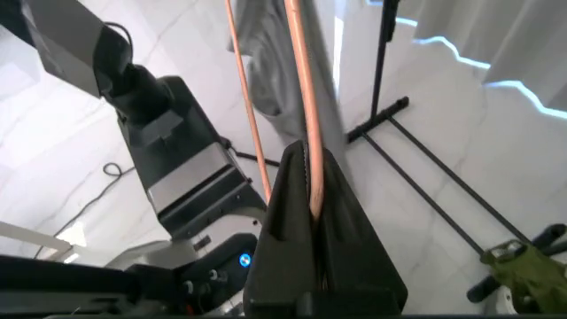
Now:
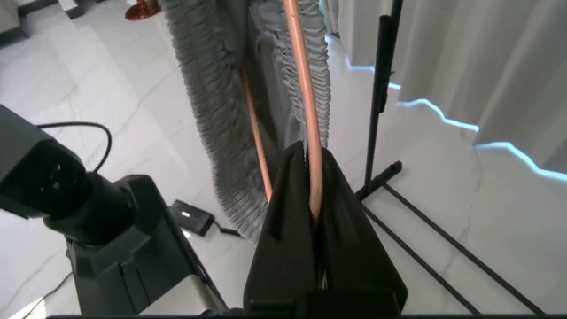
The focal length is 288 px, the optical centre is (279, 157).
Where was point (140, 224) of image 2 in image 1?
[175, 109]
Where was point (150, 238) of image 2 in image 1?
[183, 120]
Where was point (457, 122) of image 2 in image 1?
[471, 61]
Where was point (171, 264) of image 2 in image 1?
[201, 137]
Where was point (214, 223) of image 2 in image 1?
[231, 148]
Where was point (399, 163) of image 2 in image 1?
[406, 98]
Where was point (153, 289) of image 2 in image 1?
[188, 152]
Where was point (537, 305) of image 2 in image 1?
[516, 227]
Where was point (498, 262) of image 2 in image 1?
[486, 189]
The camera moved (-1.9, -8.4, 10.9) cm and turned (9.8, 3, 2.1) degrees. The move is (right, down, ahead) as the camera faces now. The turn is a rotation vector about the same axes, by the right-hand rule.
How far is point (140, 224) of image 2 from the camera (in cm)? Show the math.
Same point in image 1: (175, 109)
Lens distortion: small
Without the rotation = (175, 109) rotated by (-9.8, -3, -2.1) degrees = (158, 162)
Shift in y = 162 − 224 = -62 px
Pixels from centre = 162 − 157 = 5 px
Depth = (focal length × move down − pixels from centre × move ahead) / shift = (288 × (-8.4) − 5 × 10.9) / (-62) = (-2419.2 − 54.5) / (-62) = -2473.7 / (-62) = 39.9 cm
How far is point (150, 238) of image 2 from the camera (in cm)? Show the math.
Same point in image 1: (183, 120)
Lens distortion: small
Without the rotation = (183, 120) rotated by (-9.8, -3, -2.1) degrees = (166, 173)
Shift in y = 173 − 238 = -65 px
Pixels from centre = 173 − 157 = 16 px
Depth = (focal length × move down − pixels from centre × move ahead) / shift = (288 × (-8.4) − 16 × 10.9) / (-65) = (-2419.2 − 174.4) / (-65) = -2593.6 / (-65) = 39.9 cm
